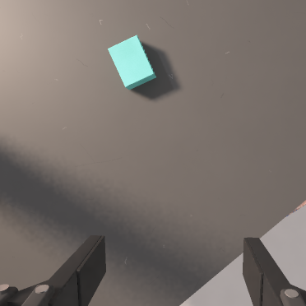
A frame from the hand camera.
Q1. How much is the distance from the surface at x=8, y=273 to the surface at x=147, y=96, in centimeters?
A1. about 26.2 cm

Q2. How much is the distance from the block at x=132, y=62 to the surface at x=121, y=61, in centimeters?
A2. about 1.0 cm

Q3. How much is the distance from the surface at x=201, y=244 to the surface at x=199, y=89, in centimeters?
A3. about 17.4 cm

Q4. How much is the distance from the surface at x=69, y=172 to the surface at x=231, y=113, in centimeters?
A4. about 19.1 cm

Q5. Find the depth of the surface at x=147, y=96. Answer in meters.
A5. about 0.301 m

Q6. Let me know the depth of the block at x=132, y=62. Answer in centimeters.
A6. about 27.9 cm

